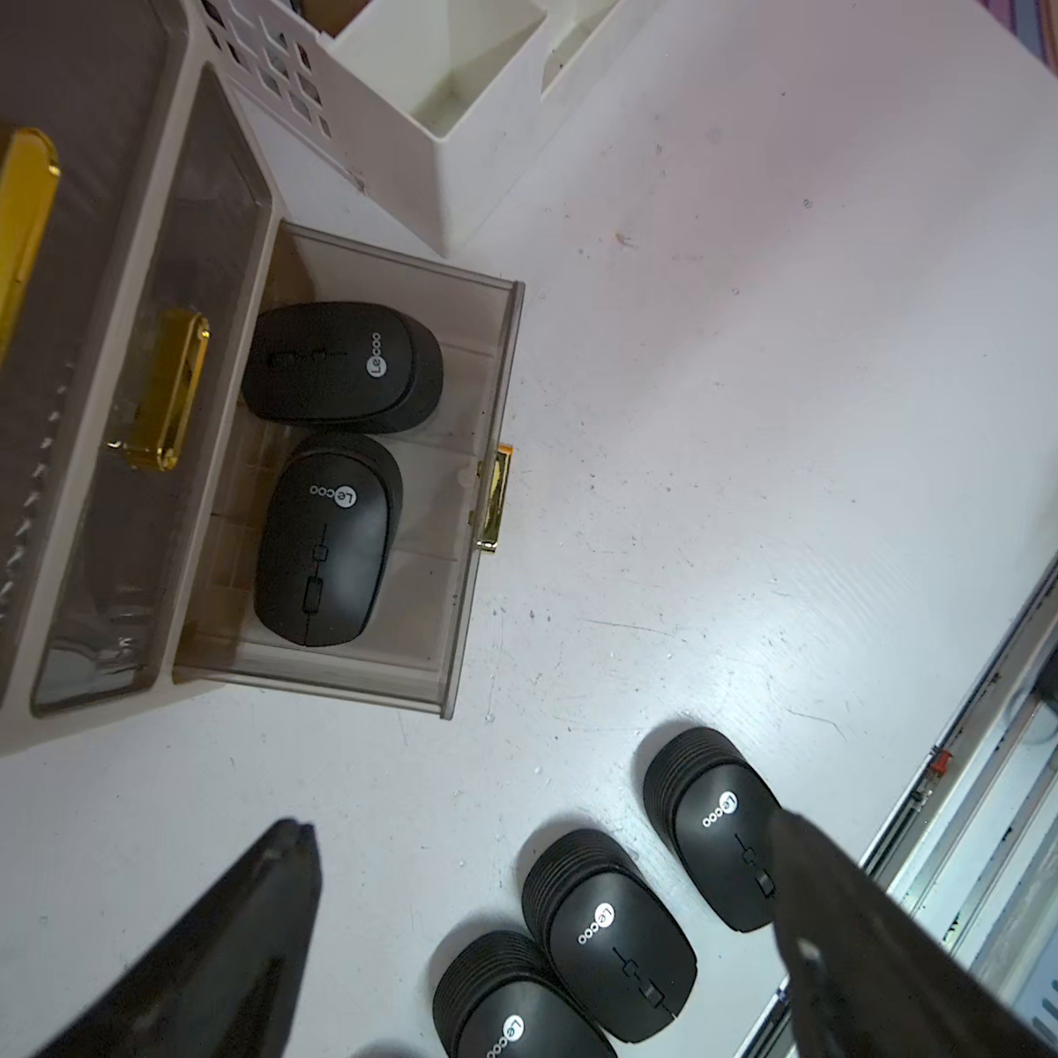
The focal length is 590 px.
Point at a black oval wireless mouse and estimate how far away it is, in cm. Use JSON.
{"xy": [607, 935], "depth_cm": 28.6}
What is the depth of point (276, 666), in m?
0.301
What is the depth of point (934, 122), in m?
0.398
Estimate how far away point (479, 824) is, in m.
0.308
